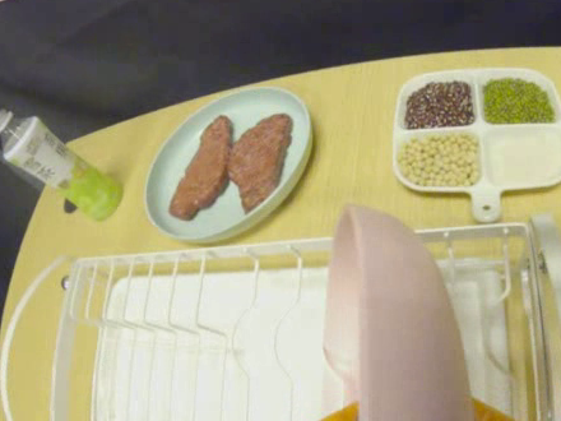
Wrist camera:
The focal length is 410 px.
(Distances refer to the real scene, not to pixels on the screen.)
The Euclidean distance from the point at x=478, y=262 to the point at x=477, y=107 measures 19.7 cm.
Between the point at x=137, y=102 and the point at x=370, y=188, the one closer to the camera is the point at x=370, y=188.
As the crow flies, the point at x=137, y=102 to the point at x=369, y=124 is 44.8 cm.
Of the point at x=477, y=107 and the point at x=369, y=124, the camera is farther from the point at x=369, y=124.
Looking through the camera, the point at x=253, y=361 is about 32.7 cm away.
